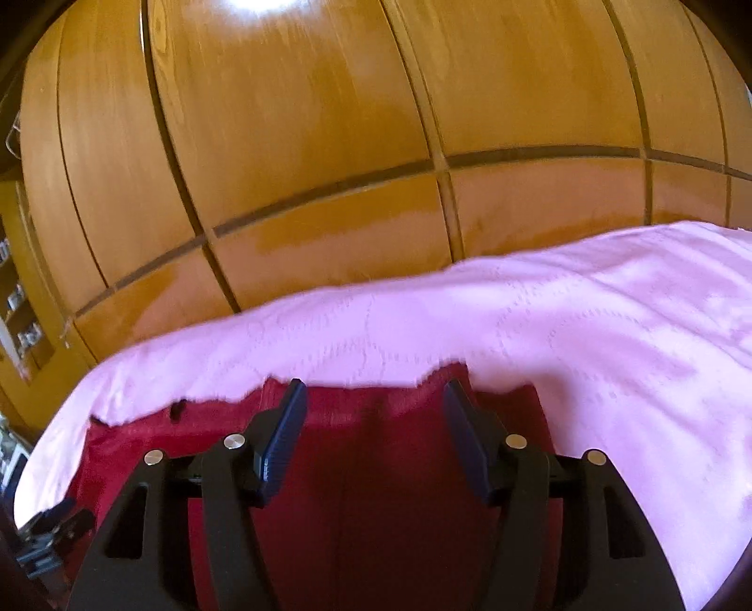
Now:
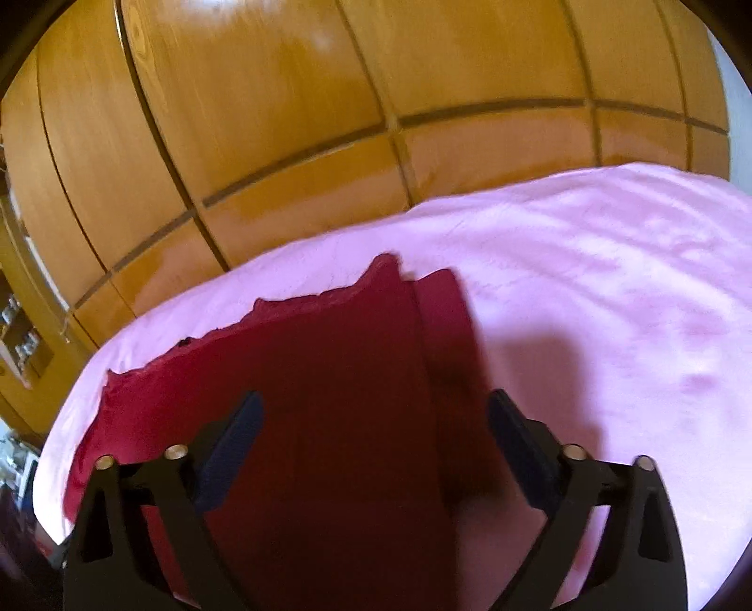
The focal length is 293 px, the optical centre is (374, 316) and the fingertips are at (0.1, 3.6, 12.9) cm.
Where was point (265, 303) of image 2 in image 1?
[278, 387]
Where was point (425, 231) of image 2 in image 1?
[480, 306]
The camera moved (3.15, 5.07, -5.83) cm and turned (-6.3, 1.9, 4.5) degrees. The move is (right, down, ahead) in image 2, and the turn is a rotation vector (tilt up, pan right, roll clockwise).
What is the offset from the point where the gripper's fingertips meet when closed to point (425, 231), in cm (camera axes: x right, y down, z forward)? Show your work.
Same point in image 1: (480, 306)
Lens distortion: small
Corrected for the turn = (480, 306) rotated by (6.3, -1.9, -4.5) degrees = (468, 266)
Disparity in x = 468 − 425 = 43 px
Pixels from centre = 468 − 374 = 94 px
Depth = (focal length × move right − pixels from centre × move ahead) / disparity = (293 × 3.15 − 94 × (-5.83)) / 43 = (922.95 − (-548.02)) / 43 = 1470.97 / 43 = 34.2 cm
Right of the camera ≈ 6.2 cm
Down from the camera ≈ -10.3 cm
From the fingertips = (right, down, depth) − fingertips = (6.2, -10.3, 34.2) − (0.1, 3.6, 12.9) = (6.1, -13.9, 21.3) cm
If I closed now, would that point be between the fingertips? no
